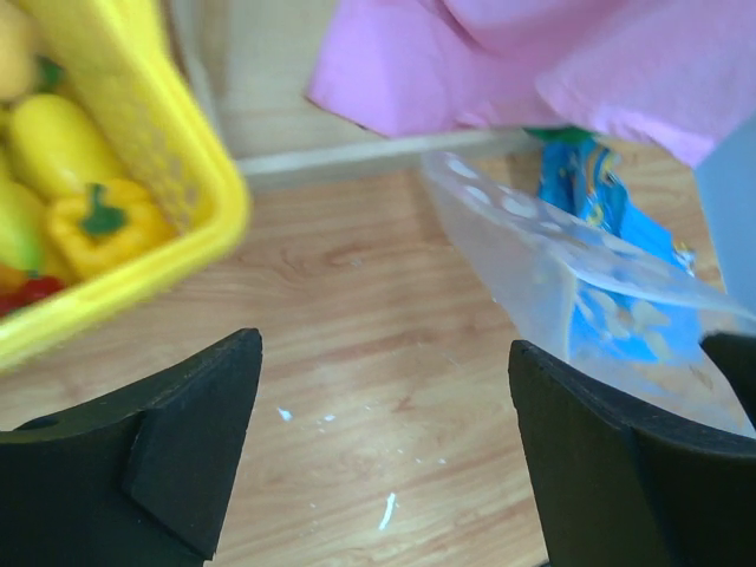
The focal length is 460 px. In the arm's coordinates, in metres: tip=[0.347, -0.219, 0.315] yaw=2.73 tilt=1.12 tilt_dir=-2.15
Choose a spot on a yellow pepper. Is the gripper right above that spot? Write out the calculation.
Yellow pepper: at (100, 226)
Spot straight below the gripper: (280, 370)
Offset right in the picture ≈ -0.134 m
Offset up in the picture ≈ 0.084 m
Picture right, in the arm's axes = (cos(yaw), sin(yaw)) = (cos(2.73), sin(2.73)) = (-0.916, 0.400)
Picture up, in the arm's axes = (-sin(yaw), cos(yaw)) = (-0.400, -0.916)
Move = offset right × picture right + offset up × picture up = -0.134 × (-0.916, 0.400) + 0.084 × (-0.400, -0.916) = (0.089, -0.131) m
Goal = tip + move = (0.347, -0.219) + (0.089, -0.131) = (0.436, -0.350) m
Length of the move = √(0.089² + (-0.131)²) = 0.158 m
Lined up (within 0.02 m)? 0.158 ≥ 0.02, so no
